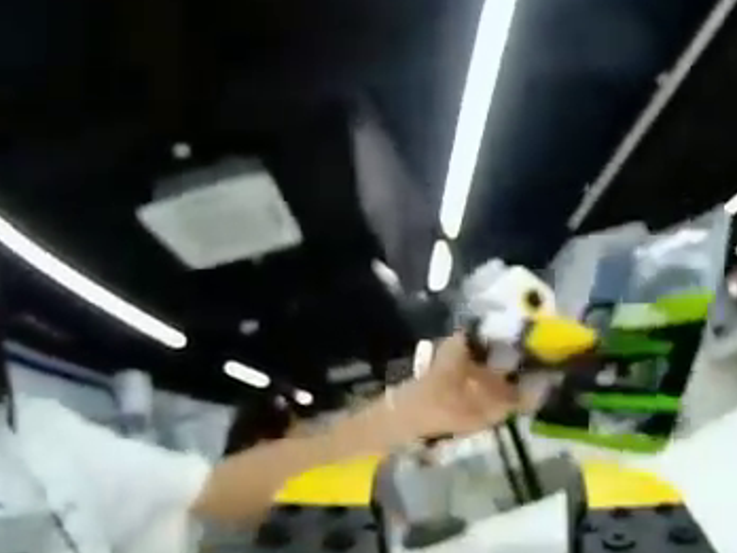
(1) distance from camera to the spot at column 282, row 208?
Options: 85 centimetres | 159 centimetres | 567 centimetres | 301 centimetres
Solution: 301 centimetres
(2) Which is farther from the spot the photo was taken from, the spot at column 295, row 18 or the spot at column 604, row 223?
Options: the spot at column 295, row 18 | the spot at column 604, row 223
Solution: the spot at column 604, row 223
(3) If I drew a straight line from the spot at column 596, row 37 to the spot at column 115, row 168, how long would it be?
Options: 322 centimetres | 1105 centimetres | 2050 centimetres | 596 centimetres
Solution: 322 centimetres
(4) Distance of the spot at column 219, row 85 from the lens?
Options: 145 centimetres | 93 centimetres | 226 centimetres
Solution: 226 centimetres
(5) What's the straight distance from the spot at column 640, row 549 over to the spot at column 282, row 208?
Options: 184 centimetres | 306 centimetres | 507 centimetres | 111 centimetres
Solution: 306 centimetres
